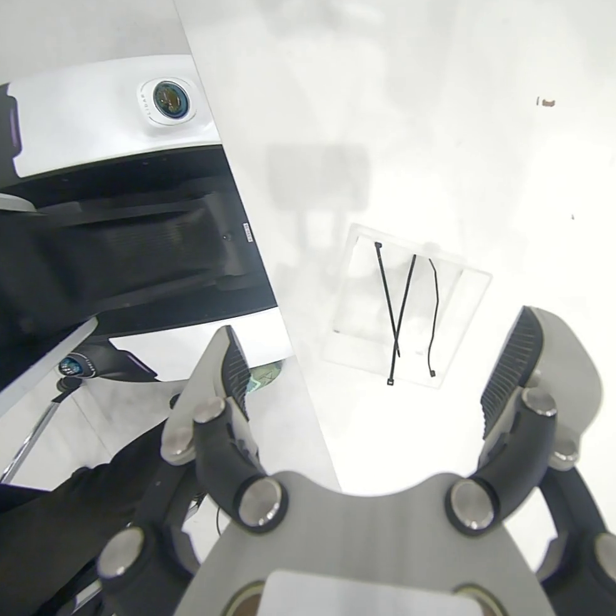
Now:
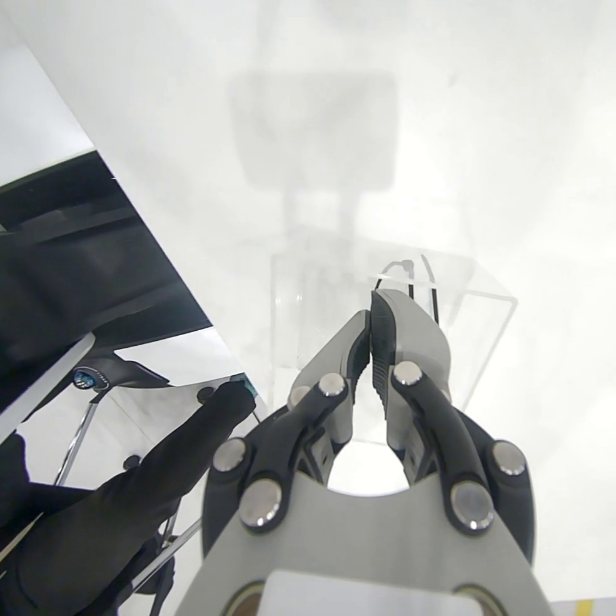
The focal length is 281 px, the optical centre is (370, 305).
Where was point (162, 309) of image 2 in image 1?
[167, 302]
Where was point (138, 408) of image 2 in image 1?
[101, 411]
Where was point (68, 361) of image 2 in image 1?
[73, 340]
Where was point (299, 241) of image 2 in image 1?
[348, 231]
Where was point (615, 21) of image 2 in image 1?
[549, 126]
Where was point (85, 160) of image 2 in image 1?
[124, 161]
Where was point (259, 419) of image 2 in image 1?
hidden
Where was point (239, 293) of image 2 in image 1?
[297, 265]
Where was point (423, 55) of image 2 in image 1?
[442, 130]
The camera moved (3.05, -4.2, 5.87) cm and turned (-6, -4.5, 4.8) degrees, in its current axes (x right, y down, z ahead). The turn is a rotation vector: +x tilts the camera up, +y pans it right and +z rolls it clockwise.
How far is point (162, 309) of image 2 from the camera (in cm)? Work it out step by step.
Same point in image 1: (167, 302)
Lens distortion: small
Without the rotation = (167, 302) rotated by (6, 4.5, -4.8) degrees = (197, 289)
Shift in x = 197 - 162 = 35 px
Pixels from centre = 197 - 370 = -173 px
Depth = (focal length * move right - pixels from centre * move ahead) / shift = (281 * 3.05 - (-173) * 5.87) / 35 = (857.05 - (-1015.51)) / 35 = 1872.56 / 35 = 53.5 cm
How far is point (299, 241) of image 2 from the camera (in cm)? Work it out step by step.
Same point in image 1: (348, 231)
Lens distortion: small
Without the rotation = (348, 231) rotated by (6, 4.5, -4.8) degrees = (362, 200)
Shift in x = 362 - 299 = 63 px
Pixels from centre = 362 - 370 = -8 px
Depth = (focal length * move right - pixels from centre * move ahead) / shift = (281 * 3.05 - (-8) * 5.87) / 63 = (857.05 - (-46.96)) / 63 = 904.01 / 63 = 14.3 cm
